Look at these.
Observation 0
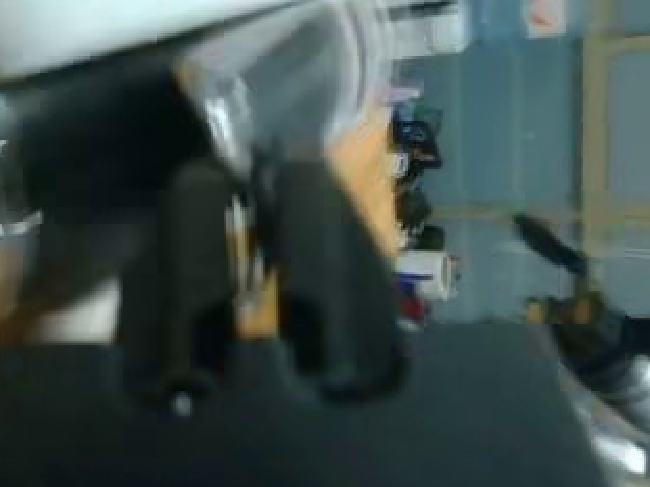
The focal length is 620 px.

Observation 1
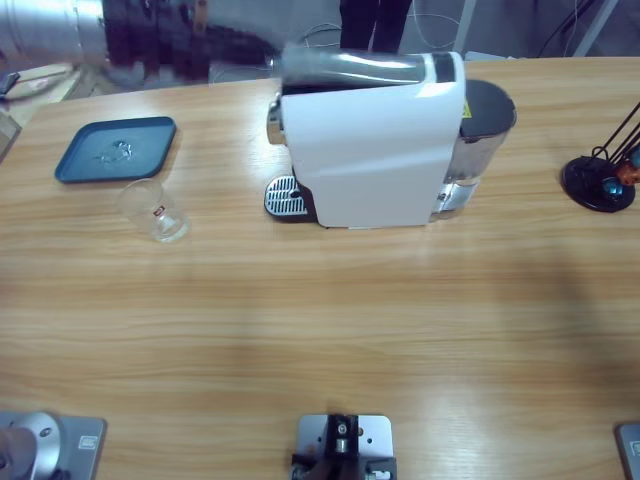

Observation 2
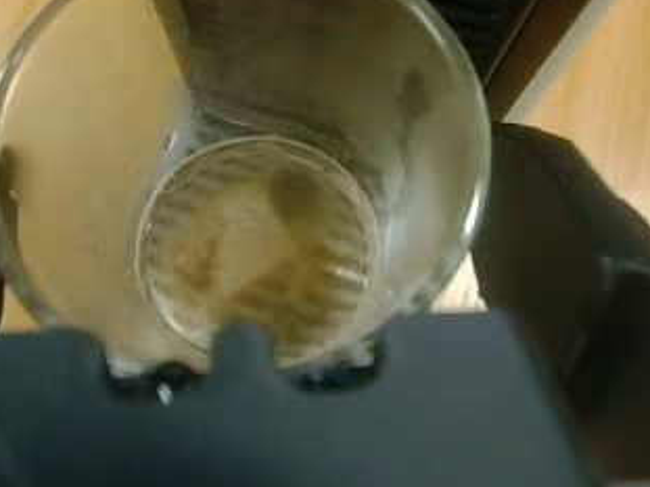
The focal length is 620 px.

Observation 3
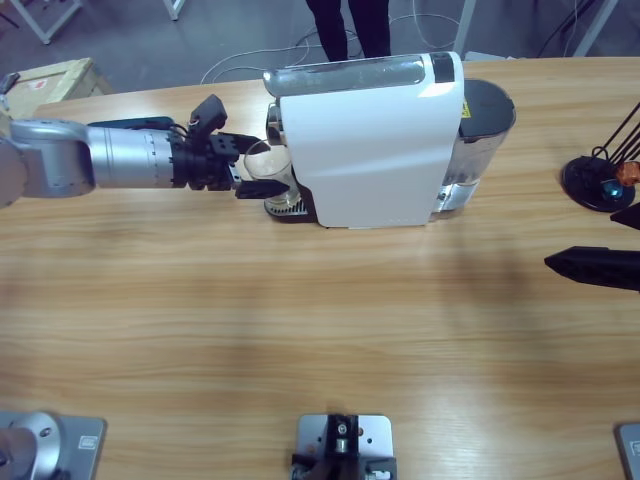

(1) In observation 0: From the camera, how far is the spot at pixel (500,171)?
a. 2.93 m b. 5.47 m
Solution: a
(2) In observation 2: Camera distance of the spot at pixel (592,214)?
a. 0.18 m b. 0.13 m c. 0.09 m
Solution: c
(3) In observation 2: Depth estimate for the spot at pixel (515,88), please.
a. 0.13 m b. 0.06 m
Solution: a
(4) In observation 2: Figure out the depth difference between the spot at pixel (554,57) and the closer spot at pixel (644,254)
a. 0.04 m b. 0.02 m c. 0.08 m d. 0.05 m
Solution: a
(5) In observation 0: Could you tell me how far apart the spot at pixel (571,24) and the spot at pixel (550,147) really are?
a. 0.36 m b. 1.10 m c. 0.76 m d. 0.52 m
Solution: d
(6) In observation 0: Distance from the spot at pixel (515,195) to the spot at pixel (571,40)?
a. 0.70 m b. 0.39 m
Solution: a
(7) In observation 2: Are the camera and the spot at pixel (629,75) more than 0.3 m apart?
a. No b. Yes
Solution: a
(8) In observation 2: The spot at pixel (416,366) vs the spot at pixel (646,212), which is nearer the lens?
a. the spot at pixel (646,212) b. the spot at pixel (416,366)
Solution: b
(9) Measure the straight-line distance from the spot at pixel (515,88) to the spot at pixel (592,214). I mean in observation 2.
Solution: 0.05 m
